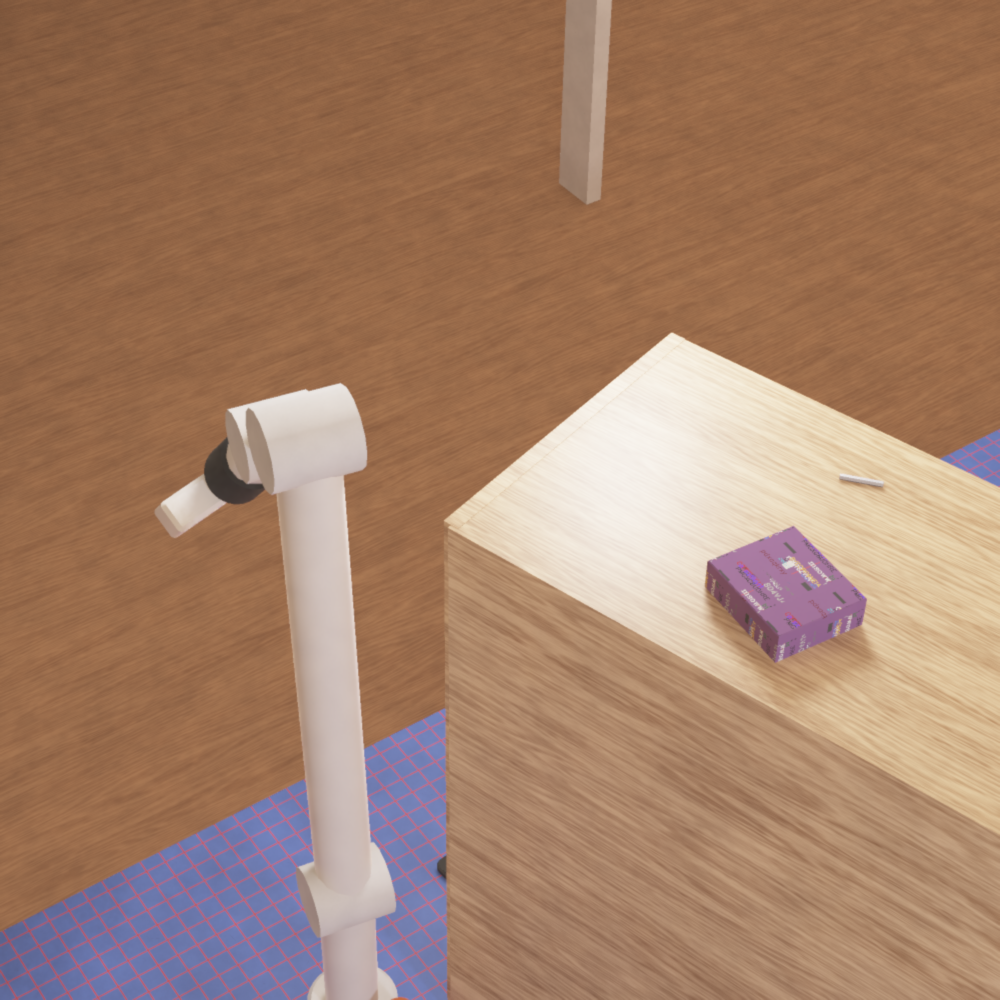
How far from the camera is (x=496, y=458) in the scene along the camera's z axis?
3.544m

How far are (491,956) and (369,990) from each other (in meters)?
0.131

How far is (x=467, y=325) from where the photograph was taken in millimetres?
3833

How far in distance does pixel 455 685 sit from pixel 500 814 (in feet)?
0.432

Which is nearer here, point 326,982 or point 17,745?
point 326,982

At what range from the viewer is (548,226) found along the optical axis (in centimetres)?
408.6

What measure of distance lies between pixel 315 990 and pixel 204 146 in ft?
9.055

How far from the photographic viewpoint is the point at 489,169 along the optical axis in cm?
424.2

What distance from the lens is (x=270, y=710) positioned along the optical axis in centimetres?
309.3

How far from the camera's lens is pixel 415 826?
80.80 inches

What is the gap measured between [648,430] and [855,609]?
25.1 cm

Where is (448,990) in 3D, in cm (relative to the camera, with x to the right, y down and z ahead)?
(-4.8, 46.0, 186.5)

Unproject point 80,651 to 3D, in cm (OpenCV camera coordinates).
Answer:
(-67.1, 24.2, 318.1)

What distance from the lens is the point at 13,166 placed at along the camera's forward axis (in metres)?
4.225

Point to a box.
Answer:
(785, 593)

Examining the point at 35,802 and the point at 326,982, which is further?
the point at 35,802

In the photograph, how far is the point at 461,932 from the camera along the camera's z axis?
178.0 centimetres

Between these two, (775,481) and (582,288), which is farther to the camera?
(582,288)
